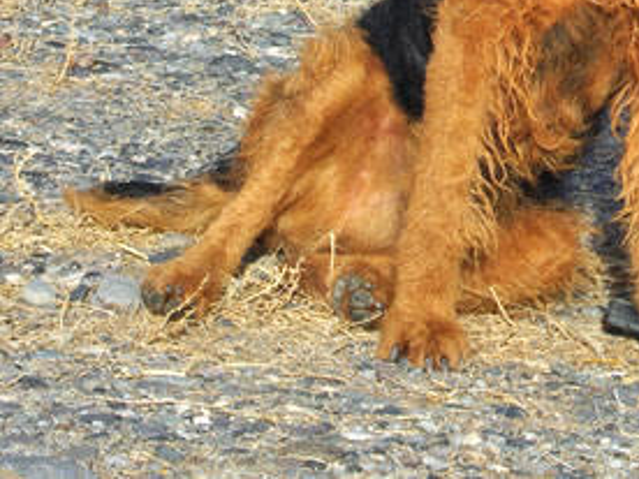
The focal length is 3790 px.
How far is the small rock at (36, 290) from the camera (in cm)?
823.0
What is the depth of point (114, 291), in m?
8.305
